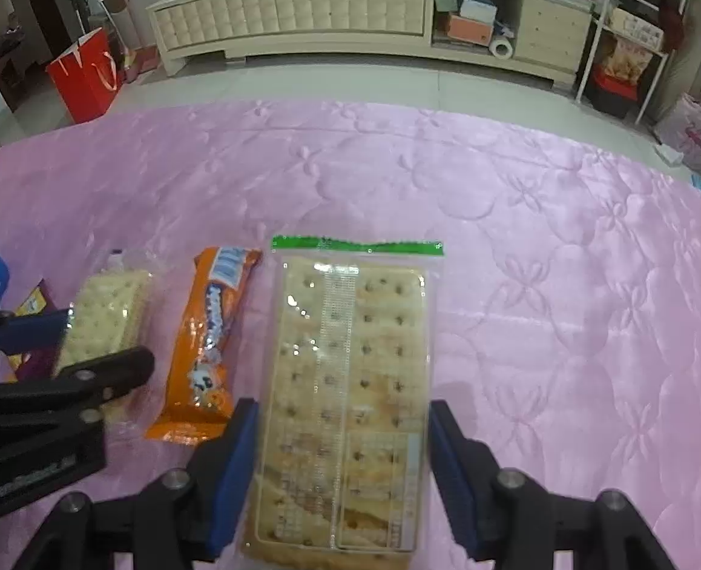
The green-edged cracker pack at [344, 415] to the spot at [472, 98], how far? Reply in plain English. The segment joining the green-edged cracker pack at [344, 415] and the spot at [472, 98] has a length of 122.7 cm.
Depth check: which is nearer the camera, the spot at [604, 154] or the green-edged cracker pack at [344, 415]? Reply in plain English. When the spot at [604, 154] and the green-edged cracker pack at [344, 415] are compared by distance to the camera, the closer is the green-edged cracker pack at [344, 415].
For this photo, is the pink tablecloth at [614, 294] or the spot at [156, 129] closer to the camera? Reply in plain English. Depth-wise, of the pink tablecloth at [614, 294] and the spot at [156, 129], the nearer is the pink tablecloth at [614, 294].
